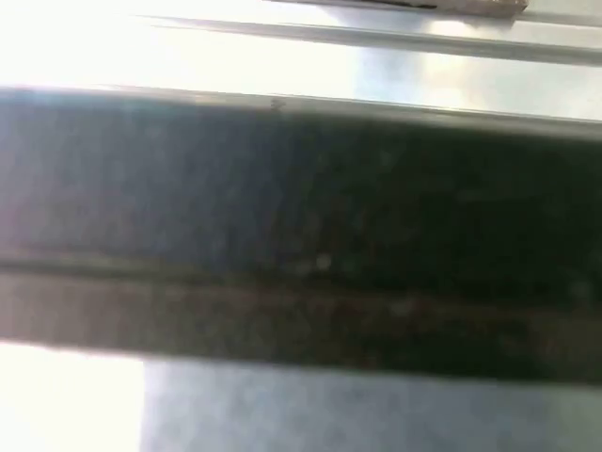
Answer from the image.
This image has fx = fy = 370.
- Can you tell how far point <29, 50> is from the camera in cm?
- About 19.4 centimetres.
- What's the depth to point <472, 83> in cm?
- Looks like 19.6 centimetres.
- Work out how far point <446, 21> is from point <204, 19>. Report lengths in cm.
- 12.9 centimetres
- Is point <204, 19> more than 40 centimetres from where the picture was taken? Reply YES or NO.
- NO
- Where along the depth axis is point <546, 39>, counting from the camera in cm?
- The camera is 19.8 centimetres from point <546, 39>.
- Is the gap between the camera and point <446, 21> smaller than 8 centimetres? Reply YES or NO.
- NO
